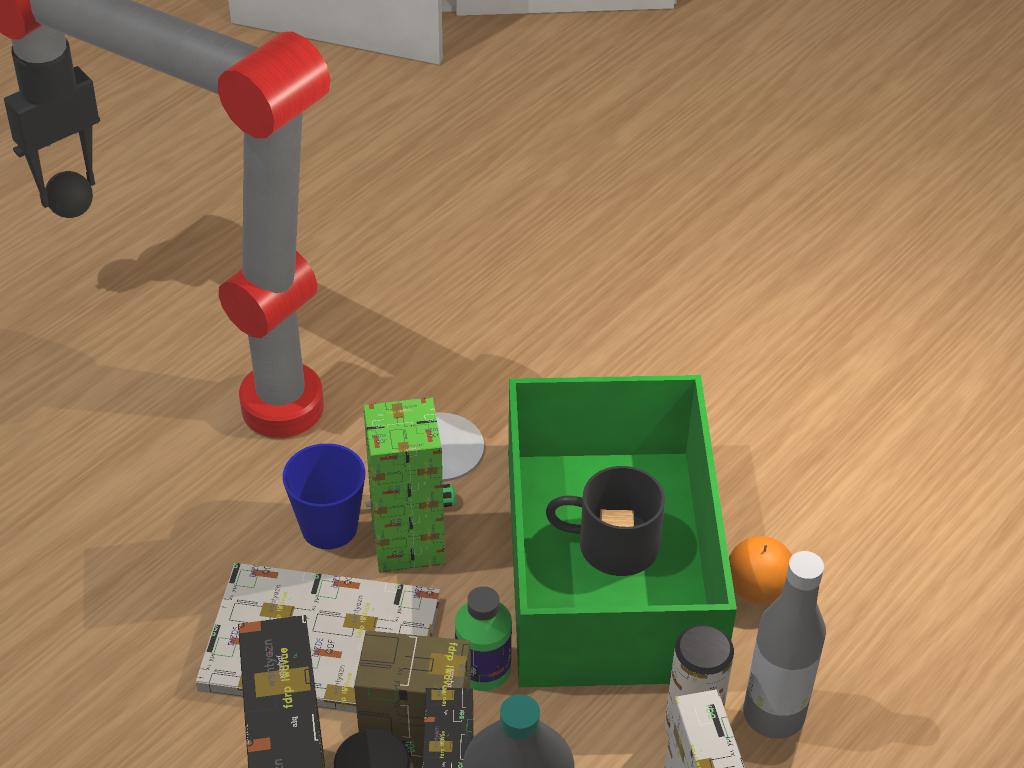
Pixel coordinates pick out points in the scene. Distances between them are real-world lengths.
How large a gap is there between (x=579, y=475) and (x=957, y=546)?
40.2cm

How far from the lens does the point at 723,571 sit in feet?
5.376

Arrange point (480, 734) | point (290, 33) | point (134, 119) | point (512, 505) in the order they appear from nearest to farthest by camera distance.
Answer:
point (480, 734), point (290, 33), point (512, 505), point (134, 119)

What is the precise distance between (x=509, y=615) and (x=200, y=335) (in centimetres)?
58.2

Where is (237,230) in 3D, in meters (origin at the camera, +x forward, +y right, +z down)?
(2.139, -0.338, -0.189)

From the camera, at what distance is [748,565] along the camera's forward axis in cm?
171.8

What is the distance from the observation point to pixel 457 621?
164.0 centimetres

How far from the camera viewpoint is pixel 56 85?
179.8 cm

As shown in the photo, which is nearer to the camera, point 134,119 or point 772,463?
point 772,463

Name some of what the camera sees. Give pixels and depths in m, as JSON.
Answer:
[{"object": "bottle", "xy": [486, 637], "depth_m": 1.625}, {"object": "box", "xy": [405, 483], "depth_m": 1.684}]

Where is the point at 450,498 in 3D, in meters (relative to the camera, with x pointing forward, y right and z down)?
(1.825, -0.065, 0.120)

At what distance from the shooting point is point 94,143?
225.2 centimetres

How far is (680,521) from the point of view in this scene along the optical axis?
182.7cm

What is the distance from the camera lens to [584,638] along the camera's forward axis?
5.349 ft

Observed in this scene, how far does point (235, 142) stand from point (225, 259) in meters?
0.225

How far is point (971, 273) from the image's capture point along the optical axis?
2.099 metres

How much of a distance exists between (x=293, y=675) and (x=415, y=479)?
0.980ft
